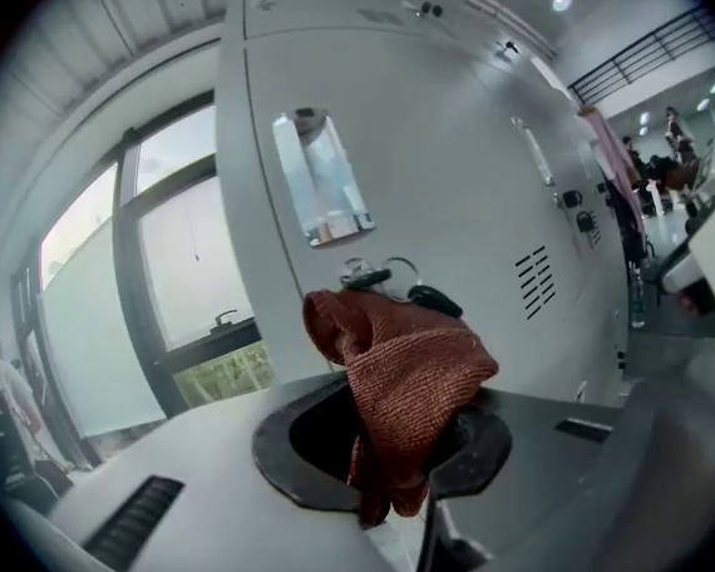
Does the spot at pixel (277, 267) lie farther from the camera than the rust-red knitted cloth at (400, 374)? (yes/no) yes
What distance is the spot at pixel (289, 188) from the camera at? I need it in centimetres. 10.7 centimeters
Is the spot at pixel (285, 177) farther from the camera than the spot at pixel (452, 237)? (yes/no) no
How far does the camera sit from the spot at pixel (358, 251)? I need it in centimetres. 11.6 centimeters
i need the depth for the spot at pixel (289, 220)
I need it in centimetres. 10.7 centimeters
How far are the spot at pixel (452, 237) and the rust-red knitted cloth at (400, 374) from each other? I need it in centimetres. 10.6 centimeters
